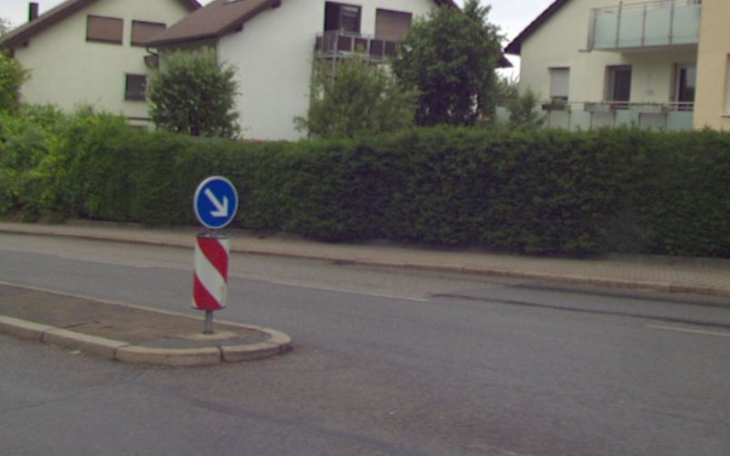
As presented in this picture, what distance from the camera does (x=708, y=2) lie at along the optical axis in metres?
22.6

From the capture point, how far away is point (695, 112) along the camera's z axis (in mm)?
23060

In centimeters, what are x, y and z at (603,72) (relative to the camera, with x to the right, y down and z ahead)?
(757, -479, 2826)

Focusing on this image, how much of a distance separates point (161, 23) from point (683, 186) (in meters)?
40.7

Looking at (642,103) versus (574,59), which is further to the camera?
(574,59)

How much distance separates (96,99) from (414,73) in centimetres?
2420

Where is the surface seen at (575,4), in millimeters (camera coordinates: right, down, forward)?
(6974, -7170, 29332)

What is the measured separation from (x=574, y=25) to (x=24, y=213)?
61.4 ft

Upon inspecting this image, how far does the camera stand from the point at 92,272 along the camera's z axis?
1518 cm

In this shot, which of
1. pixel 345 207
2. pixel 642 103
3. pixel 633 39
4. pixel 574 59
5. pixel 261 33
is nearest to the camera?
pixel 345 207

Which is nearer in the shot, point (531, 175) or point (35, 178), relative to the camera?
point (531, 175)

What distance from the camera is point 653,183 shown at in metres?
14.6

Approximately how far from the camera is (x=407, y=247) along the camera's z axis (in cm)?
1829

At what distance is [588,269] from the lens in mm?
14755

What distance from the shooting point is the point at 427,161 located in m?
17.6

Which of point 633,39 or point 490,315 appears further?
point 633,39

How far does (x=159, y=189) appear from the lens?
2408cm

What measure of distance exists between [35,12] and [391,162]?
1566 inches

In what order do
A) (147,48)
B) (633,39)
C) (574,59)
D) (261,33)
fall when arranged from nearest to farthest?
(633,39) → (574,59) → (261,33) → (147,48)

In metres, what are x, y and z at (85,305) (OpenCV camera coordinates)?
(-3.09, 0.82, 10.20)

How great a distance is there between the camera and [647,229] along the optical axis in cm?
1474

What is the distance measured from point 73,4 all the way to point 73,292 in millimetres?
43369

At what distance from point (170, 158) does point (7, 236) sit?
5.72m
